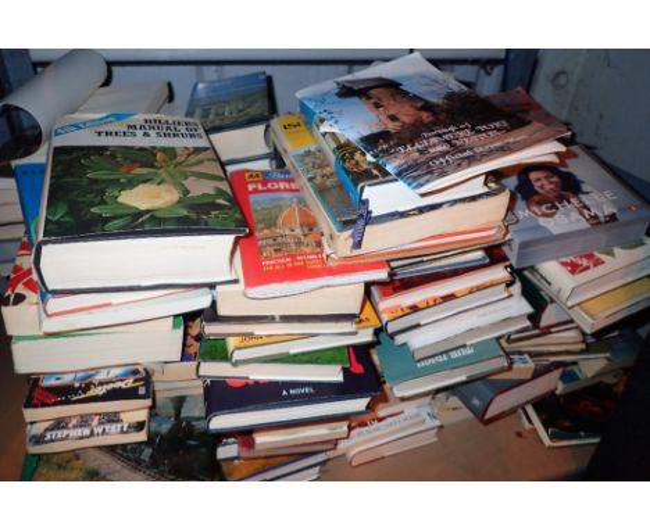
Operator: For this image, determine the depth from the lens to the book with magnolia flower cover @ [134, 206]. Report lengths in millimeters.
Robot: 612 mm
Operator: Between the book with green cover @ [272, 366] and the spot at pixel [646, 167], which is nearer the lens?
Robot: The book with green cover @ [272, 366]
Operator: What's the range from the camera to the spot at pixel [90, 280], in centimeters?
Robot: 60.3 cm
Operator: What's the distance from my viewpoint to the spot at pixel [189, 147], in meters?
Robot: 0.693 m
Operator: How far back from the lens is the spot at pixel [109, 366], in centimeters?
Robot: 68.3 cm
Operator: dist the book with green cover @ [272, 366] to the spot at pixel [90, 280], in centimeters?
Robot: 18.1 cm
